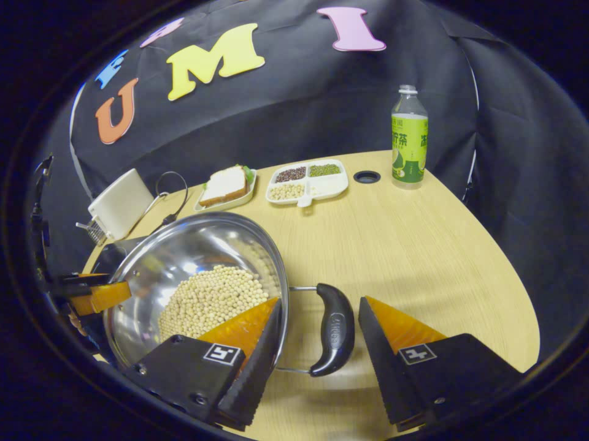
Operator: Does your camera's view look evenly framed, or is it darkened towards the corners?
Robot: The corners are dark, with the scene showing inside a rounded fisheye view.
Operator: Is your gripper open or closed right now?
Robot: It is open.
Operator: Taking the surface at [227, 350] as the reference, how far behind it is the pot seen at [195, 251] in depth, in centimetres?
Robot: I'd say 17.9 centimetres.
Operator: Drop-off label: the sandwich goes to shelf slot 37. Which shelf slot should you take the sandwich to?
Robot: The sandwich should go to shelf slot 37.
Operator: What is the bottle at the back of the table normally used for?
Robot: Holding a drink.
